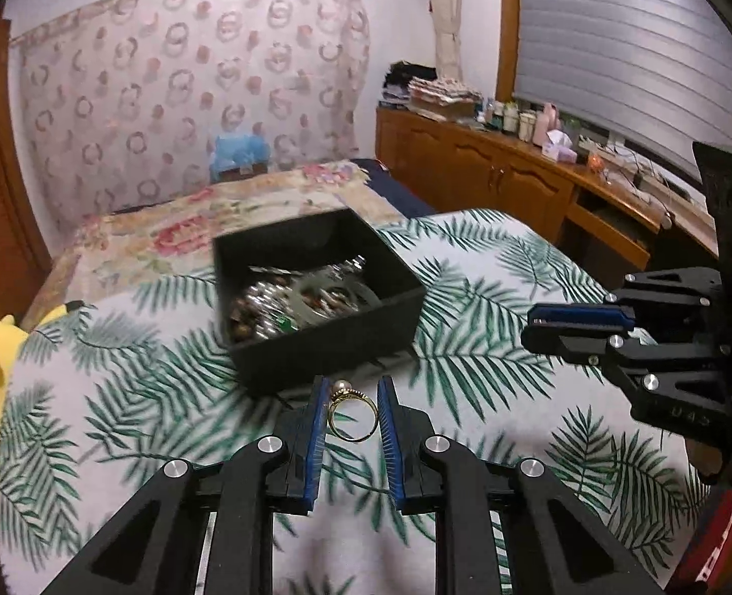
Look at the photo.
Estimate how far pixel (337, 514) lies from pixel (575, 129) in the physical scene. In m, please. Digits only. 1.72
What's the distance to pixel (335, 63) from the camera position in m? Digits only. 1.60
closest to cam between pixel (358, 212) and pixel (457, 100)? pixel (358, 212)
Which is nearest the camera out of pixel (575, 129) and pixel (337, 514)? pixel (337, 514)
